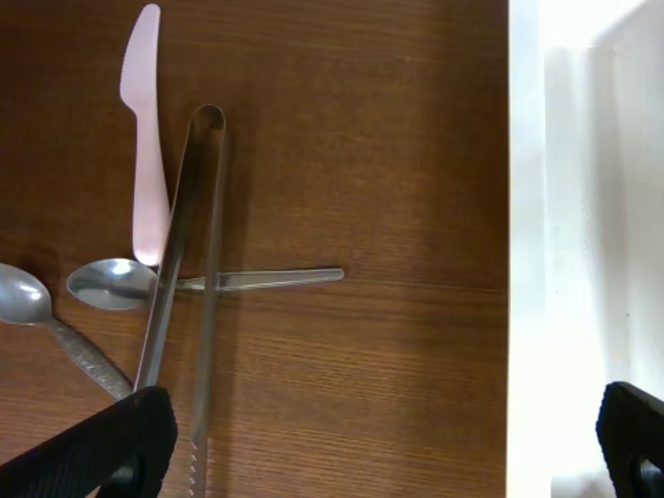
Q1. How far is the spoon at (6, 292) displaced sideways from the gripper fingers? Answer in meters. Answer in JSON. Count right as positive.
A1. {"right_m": -0.194}

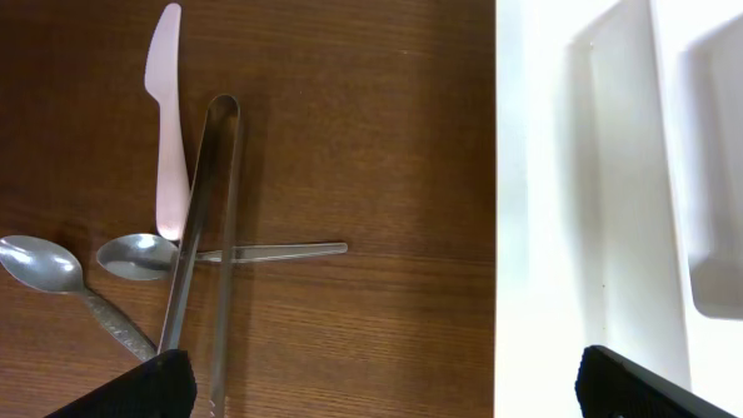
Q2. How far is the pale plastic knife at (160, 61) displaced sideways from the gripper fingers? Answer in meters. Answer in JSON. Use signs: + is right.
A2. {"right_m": -0.157}

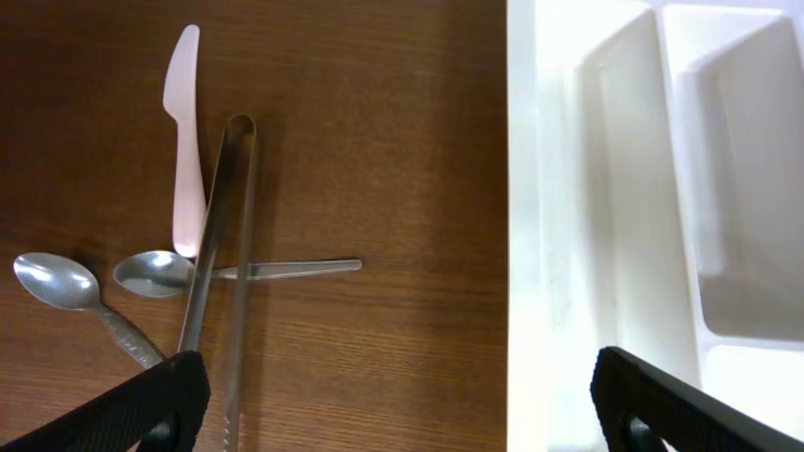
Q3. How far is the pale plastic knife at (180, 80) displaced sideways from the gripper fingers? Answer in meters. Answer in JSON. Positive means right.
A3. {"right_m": -0.157}

